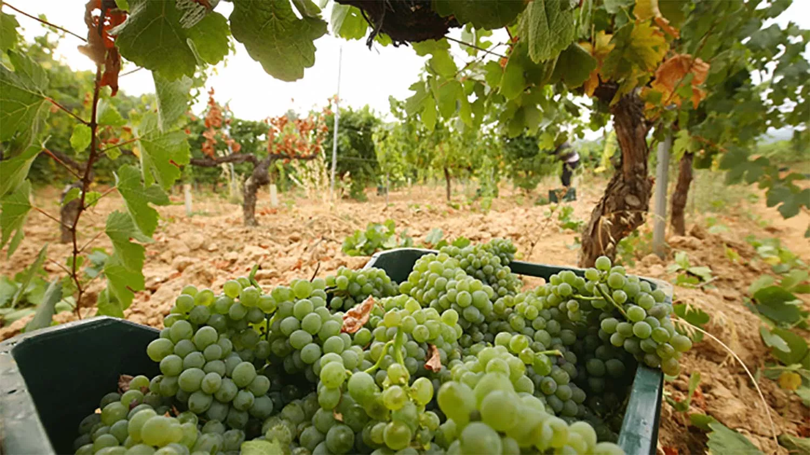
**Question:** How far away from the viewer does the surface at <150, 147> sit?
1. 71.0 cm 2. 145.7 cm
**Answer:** 1

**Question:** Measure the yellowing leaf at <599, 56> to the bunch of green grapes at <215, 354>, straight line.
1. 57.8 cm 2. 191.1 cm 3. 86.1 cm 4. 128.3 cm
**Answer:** 3

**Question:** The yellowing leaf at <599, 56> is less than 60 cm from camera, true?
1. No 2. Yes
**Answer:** 1

